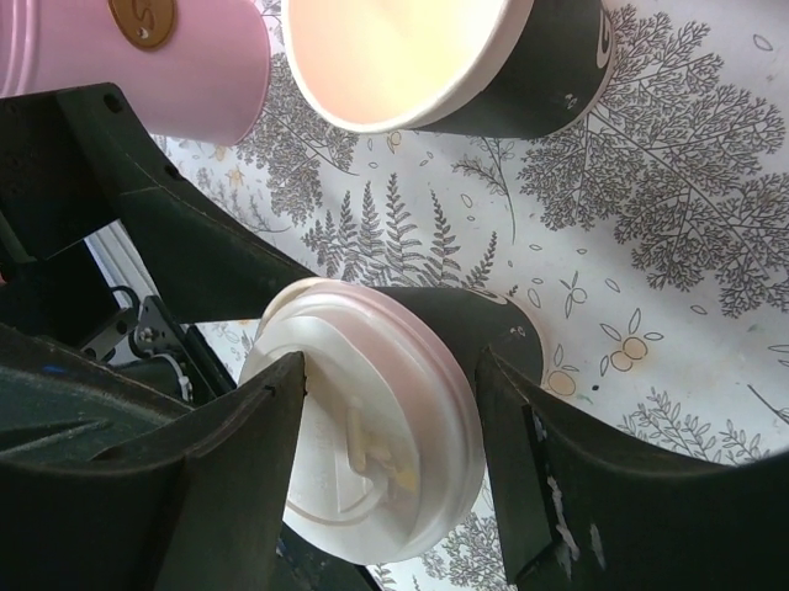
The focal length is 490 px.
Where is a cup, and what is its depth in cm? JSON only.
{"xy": [494, 68], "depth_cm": 12.3}
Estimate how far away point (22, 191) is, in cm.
15.9
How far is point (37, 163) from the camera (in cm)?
16.5
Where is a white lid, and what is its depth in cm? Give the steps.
Position in the image: (390, 462)
Edge pixels: (325, 283), (409, 557)
Apparent size = sqrt((409 - 325)**2 + (557 - 283)**2) = 287 px
Real size ~ 8.7 cm
Distance = focal length * real size / apparent size = 490 * 8.7 / 287 = 14.9 cm
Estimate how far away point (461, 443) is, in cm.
13.4
